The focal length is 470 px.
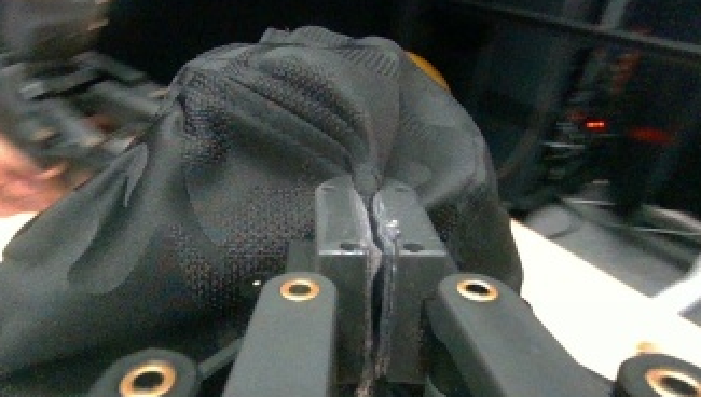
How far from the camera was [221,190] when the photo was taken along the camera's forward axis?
0.369ft

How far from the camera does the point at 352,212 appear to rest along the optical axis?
95 mm

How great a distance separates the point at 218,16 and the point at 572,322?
1.112m

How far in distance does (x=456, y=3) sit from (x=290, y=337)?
1512 millimetres

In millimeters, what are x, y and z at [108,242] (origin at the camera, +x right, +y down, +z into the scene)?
(-56, 10, 105)

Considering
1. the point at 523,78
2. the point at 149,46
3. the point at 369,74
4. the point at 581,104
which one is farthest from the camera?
the point at 581,104

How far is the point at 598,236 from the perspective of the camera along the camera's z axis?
1889mm

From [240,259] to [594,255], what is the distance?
1897 millimetres

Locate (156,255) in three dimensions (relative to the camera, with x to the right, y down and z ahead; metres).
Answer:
(-0.042, 0.012, 0.098)

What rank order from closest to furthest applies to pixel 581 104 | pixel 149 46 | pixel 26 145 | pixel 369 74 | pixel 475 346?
pixel 475 346
pixel 369 74
pixel 26 145
pixel 149 46
pixel 581 104

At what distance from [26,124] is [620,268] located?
187.1 centimetres

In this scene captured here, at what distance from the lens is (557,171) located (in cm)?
197.9

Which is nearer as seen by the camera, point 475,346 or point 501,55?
point 475,346

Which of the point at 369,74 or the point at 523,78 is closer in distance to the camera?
the point at 369,74

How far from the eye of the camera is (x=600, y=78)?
76.21 inches

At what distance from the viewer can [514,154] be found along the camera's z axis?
5.693 ft

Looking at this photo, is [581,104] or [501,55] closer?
[501,55]

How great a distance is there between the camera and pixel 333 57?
139 millimetres

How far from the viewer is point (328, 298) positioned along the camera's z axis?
7.0 cm

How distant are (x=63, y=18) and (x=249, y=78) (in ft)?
0.635

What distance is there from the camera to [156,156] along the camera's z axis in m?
0.113

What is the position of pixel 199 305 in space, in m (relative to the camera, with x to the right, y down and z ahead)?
(-0.033, 0.023, 0.099)

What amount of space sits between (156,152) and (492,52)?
1708 millimetres
